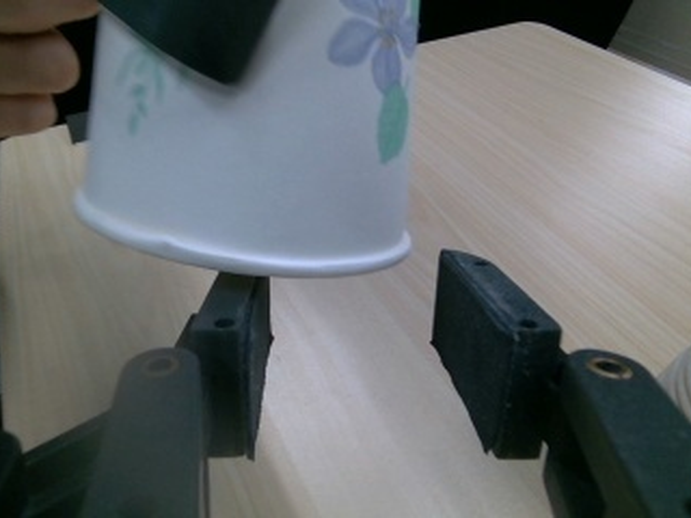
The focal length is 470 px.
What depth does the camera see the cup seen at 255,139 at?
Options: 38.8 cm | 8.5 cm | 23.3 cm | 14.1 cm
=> 8.5 cm
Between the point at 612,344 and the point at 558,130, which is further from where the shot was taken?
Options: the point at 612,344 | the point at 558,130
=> the point at 558,130
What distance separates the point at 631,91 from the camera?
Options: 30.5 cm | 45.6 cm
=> 45.6 cm
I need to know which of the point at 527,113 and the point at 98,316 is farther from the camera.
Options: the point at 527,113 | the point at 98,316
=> the point at 527,113
